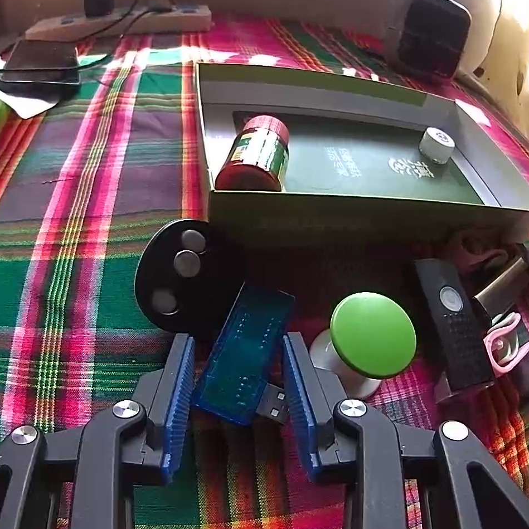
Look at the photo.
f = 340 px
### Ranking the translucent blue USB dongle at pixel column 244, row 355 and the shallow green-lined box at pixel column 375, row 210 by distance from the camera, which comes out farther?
The shallow green-lined box

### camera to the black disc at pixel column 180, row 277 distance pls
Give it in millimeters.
125 mm

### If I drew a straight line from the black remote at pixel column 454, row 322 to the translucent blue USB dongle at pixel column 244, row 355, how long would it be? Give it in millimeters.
92 mm

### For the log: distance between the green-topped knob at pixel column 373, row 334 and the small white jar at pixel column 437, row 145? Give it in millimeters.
199 mm

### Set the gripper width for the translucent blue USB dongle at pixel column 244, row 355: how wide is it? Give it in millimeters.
21 mm

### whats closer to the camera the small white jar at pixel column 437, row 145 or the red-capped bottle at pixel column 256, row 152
The red-capped bottle

